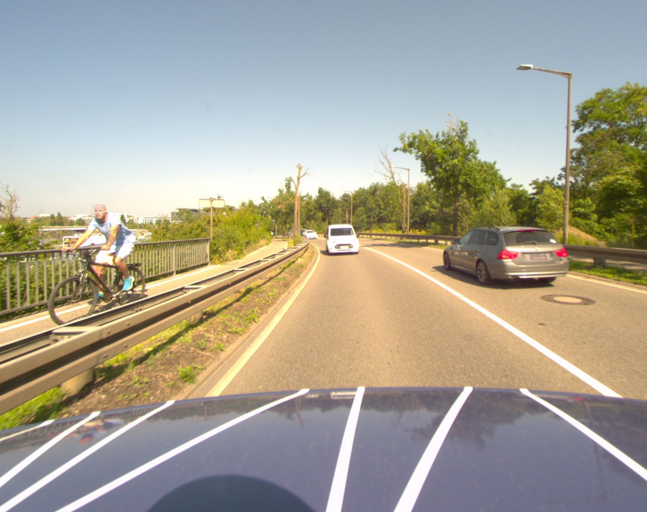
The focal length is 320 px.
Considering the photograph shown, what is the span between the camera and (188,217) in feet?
45.8

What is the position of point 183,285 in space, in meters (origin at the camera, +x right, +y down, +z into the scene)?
(-3.59, 0.74, 9.00)

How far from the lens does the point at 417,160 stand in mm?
19798

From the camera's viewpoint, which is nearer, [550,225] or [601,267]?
[601,267]

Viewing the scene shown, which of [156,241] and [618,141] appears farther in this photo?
[618,141]

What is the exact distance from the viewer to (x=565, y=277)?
16.7ft

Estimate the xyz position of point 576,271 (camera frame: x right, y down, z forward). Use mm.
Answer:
(4396, 276, 5047)

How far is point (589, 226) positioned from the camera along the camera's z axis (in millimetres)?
21337

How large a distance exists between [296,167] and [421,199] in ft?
133

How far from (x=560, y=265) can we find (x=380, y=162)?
28718mm

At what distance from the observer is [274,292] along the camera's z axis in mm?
7909

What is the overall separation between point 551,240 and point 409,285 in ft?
12.5

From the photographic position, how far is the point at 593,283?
16.5ft

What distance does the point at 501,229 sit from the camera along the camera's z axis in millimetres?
24038

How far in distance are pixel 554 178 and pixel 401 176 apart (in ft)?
49.8

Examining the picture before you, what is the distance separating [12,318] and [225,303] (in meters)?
3.08

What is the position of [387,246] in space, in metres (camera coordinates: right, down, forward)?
(5.39, -0.80, 25.83)

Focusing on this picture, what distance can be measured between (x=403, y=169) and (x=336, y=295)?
33.5 m

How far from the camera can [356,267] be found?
13095 millimetres

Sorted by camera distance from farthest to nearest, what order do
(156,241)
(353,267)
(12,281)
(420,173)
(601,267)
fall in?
(420,173) > (353,267) > (156,241) > (12,281) > (601,267)

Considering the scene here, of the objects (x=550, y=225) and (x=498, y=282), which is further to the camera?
(x=550, y=225)

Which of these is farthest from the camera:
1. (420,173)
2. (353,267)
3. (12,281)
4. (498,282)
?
(420,173)

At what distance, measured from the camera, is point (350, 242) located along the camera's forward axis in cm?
1774
